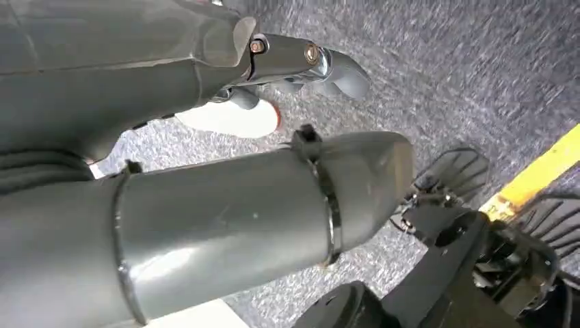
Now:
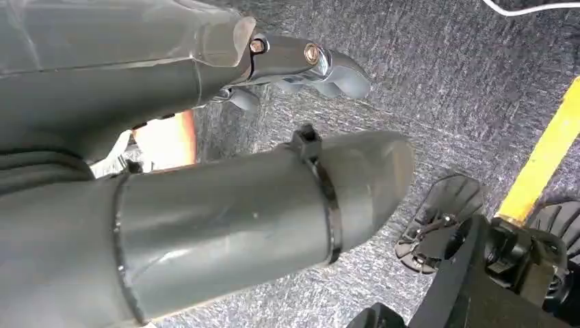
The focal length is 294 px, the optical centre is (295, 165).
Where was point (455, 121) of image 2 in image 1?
[487, 93]
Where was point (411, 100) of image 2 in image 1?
[446, 59]
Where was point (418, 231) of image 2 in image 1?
[415, 196]
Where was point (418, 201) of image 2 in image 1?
[422, 167]
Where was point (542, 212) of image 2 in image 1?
[541, 204]
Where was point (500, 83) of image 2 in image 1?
[551, 60]
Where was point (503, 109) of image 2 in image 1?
[543, 91]
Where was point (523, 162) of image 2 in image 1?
[542, 151]
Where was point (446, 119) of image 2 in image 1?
[477, 89]
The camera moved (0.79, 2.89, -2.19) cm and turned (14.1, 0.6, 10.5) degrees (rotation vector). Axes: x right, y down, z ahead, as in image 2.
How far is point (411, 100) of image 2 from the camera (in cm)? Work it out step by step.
Match in image 1: (446, 59)
Lens distortion: small
Without the rotation = (446, 59) rotated by (-14.1, -0.6, -10.5) degrees = (419, 112)
Parallax in y = 112 - 100 = 12 px
Pixels from centre = 112 - 165 = -53 px
Depth = (focal length · move down - pixels from centre · move ahead) / parallax = (294 · 2.89 - (-53) · (-2.19)) / 12 = (849.66 - 116.07) / 12 = 733.59 / 12 = 61.1 cm
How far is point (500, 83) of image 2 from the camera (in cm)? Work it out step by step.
Match in image 1: (551, 60)
Lens distortion: small
Without the rotation = (551, 60) rotated by (-14.1, -0.6, -10.5) degrees = (513, 96)
Parallax in x = 513 - 500 = 13 px
Pixels from centre = 513 - 295 = 218 px
Depth = (focal length · move right - pixels from centre · move ahead) / parallax = (294 · 0.79 - 218 · (-2.19)) / 13 = (232.26 - (-477.42)) / 13 = 709.68 / 13 = 54.6 cm
